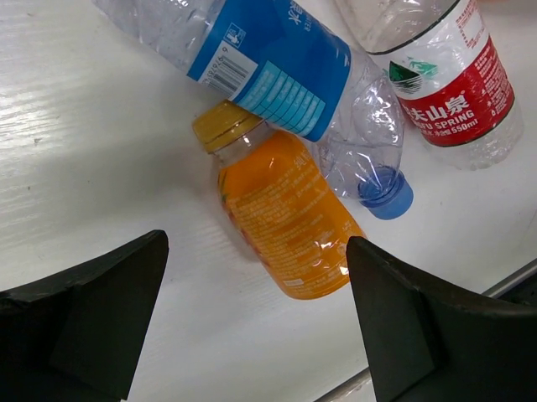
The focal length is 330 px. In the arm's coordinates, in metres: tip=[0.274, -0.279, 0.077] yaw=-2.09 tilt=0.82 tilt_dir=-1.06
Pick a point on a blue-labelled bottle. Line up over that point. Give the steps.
Blue-labelled bottle: at (268, 63)
Going straight down, the gripper lands at: (229, 224)
Error right in the image ≈ 0.004 m
Error up in the image ≈ 0.075 m
Image right, in the arm's axes = (cos(yaw), sin(yaw)) = (cos(-2.09), sin(-2.09)) = (-0.496, -0.868)
Image up, in the arm's axes = (-sin(yaw), cos(yaw)) = (0.868, -0.496)
Move = error right × image right + error up × image up = 0.004 × (-0.496, -0.868) + 0.075 × (0.868, -0.496) = (0.063, -0.041) m
Target = tip + move = (0.274, -0.279) + (0.063, -0.041) = (0.337, -0.320) m
Distance to move = √(0.063² + (-0.041)²) = 0.075 m
Lined up already (within 0.02 m)? 0.075 ≥ 0.02, so no
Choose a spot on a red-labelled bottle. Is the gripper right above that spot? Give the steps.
Red-labelled bottle: at (441, 79)
Going straight down, the gripper lands at: (229, 224)
Error right in the image ≈ 0.128 m
Error up in the image ≈ 0.080 m
Image right, in the arm's axes = (cos(yaw), sin(yaw)) = (cos(-2.09), sin(-2.09)) = (-0.496, -0.868)
Image up, in the arm's axes = (-sin(yaw), cos(yaw)) = (0.868, -0.496)
Move = error right × image right + error up × image up = 0.128 × (-0.496, -0.868) + 0.080 × (0.868, -0.496) = (0.006, -0.151) m
Target = tip + move = (0.274, -0.279) + (0.006, -0.151) = (0.280, -0.430) m
Distance to move = √(0.006² + (-0.151)²) = 0.151 m
Lined up (within 0.02 m)? 0.151 ≥ 0.02, so no
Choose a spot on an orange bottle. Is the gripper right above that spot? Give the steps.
Orange bottle: at (281, 213)
Going straight down, the gripper lands at: (229, 224)
Error right in the image ≈ 0.019 m
Error up in the image ≈ 0.009 m
Image right, in the arm's axes = (cos(yaw), sin(yaw)) = (cos(-2.09), sin(-2.09)) = (-0.496, -0.868)
Image up, in the arm's axes = (-sin(yaw), cos(yaw)) = (0.868, -0.496)
Move = error right × image right + error up × image up = 0.019 × (-0.496, -0.868) + 0.009 × (0.868, -0.496) = (-0.002, -0.021) m
Target = tip + move = (0.274, -0.279) + (-0.002, -0.021) = (0.272, -0.300) m
Distance to move = √((-0.002)² + (-0.021)²) = 0.021 m
Lined up (within 0.02 m)? 0.021 ≥ 0.02, so no
